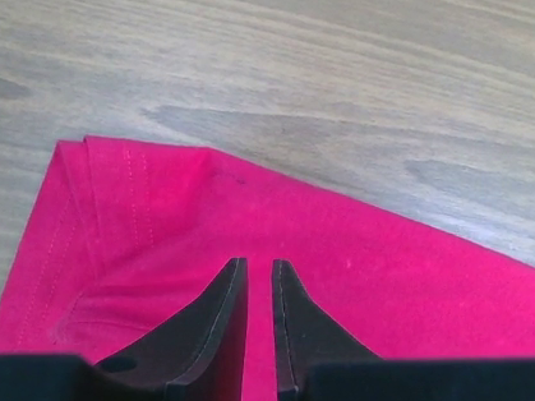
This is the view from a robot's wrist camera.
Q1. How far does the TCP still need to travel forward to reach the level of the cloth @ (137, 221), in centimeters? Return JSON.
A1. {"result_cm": 5.6}

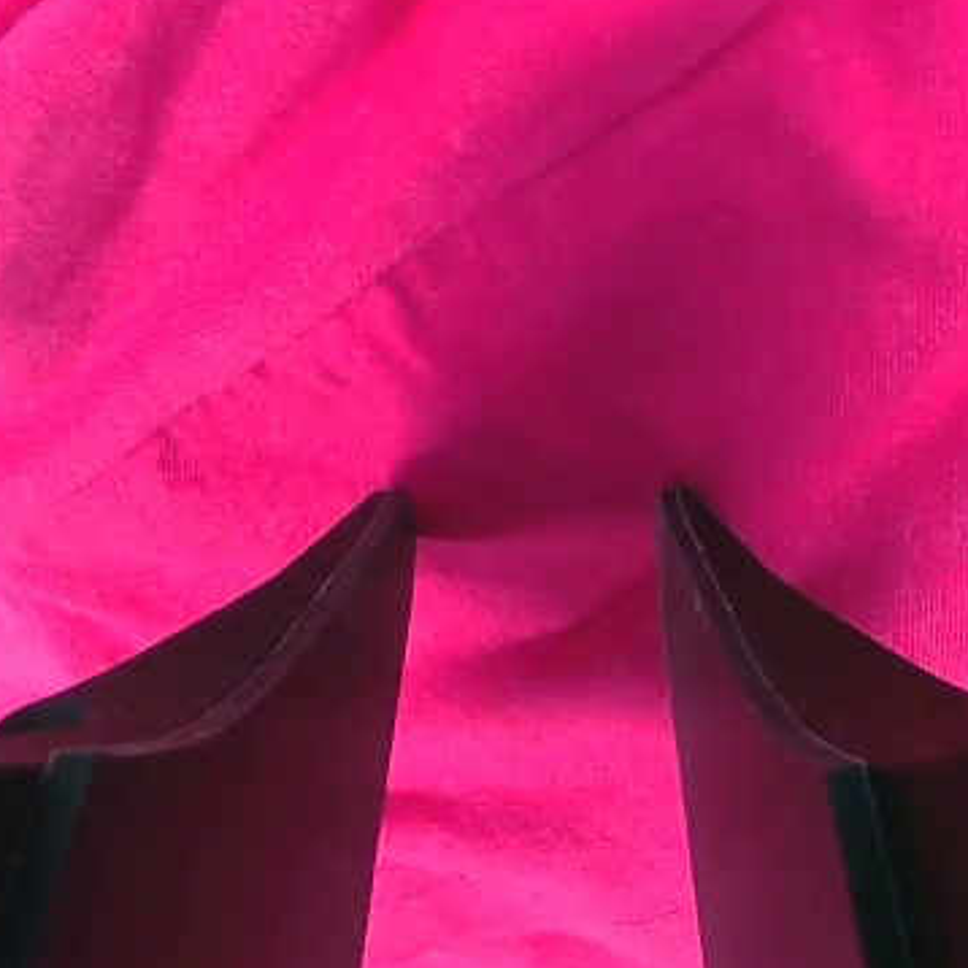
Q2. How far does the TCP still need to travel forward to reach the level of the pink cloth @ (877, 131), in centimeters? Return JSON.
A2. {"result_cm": 2.2}

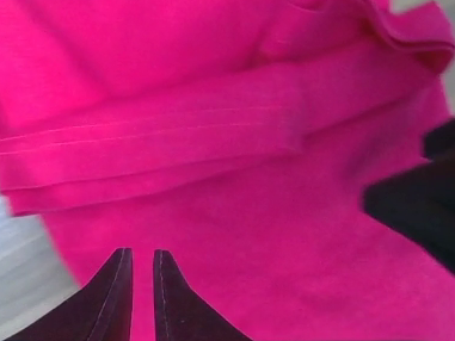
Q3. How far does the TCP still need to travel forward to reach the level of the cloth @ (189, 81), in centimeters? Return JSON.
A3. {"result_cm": 9.7}

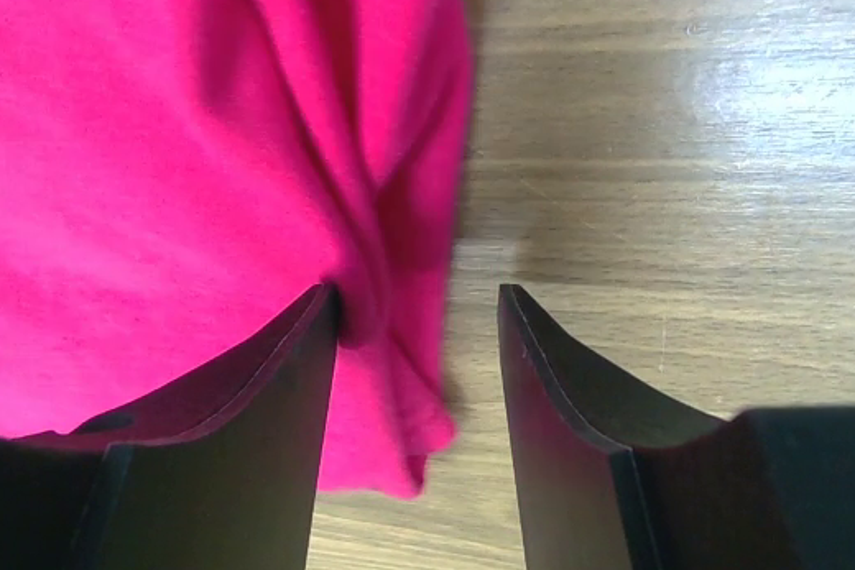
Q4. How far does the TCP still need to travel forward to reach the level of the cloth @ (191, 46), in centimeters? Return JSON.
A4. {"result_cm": 2.4}

